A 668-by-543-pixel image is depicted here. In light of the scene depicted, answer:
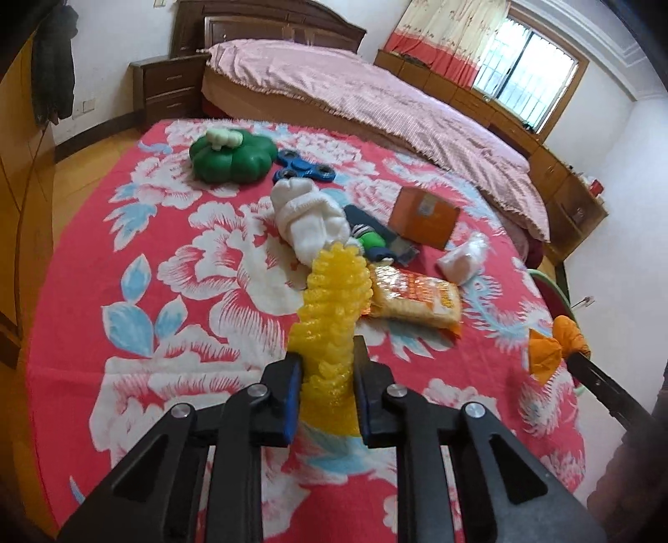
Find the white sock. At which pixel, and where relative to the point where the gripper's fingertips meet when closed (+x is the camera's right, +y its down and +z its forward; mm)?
[311, 222], offset (-13, -73, 45)

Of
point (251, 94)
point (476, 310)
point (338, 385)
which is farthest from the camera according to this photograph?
point (251, 94)

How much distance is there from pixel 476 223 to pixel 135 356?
0.415 metres

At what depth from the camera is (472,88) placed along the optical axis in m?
2.214

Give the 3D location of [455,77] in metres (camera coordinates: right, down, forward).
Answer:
(1.518, -2.432, 2.154)

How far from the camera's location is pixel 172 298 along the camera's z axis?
0.473 feet

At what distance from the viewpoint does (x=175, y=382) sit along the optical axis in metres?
0.116

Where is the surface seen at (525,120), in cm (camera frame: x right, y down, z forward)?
(237.4, -190.5, 201.0)

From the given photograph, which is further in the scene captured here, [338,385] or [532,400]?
[532,400]

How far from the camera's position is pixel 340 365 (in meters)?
0.097

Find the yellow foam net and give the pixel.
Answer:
[334,309]

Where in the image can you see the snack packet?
[413,299]

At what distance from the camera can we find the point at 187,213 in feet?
0.615

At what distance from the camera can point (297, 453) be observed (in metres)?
0.114

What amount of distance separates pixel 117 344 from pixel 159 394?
4.4 centimetres

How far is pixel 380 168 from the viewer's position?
33.0 centimetres

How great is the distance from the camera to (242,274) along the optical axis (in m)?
0.171

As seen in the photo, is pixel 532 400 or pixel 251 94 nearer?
pixel 532 400

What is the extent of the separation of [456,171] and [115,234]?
0.852 meters

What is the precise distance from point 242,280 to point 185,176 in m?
0.142
